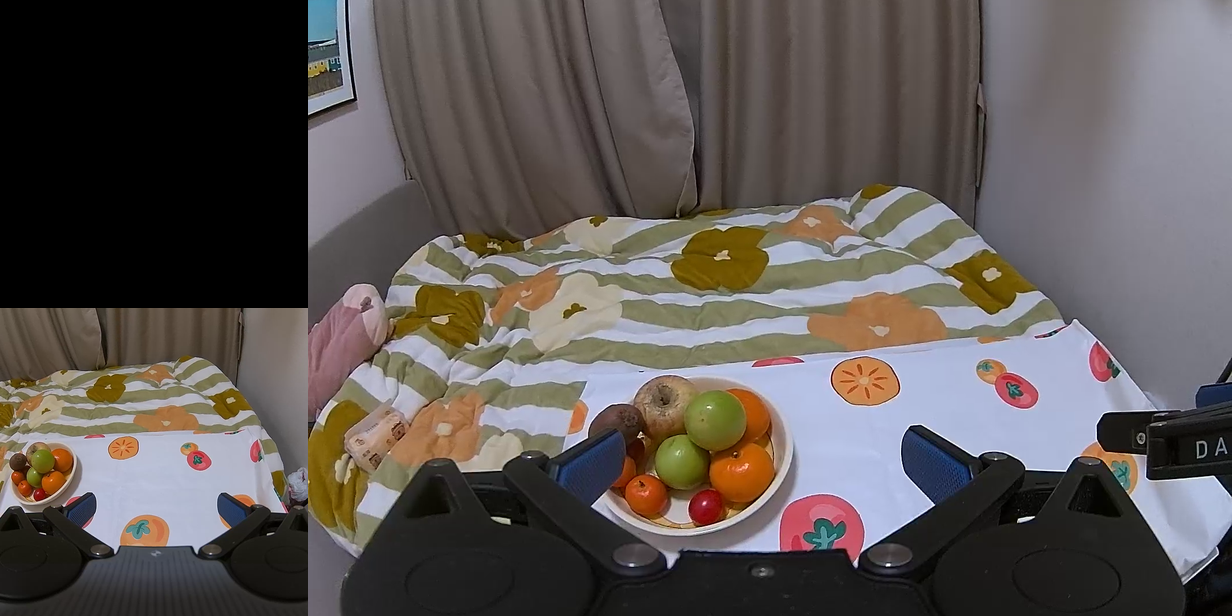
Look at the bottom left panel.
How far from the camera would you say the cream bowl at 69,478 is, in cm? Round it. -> ~40 centimetres.
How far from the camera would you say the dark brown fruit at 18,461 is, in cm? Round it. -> ~38 centimetres.
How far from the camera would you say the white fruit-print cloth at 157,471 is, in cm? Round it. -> ~44 centimetres.
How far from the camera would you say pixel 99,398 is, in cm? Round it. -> ~100 centimetres.
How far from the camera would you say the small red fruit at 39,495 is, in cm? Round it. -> ~37 centimetres.
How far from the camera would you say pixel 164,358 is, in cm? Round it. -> ~132 centimetres.
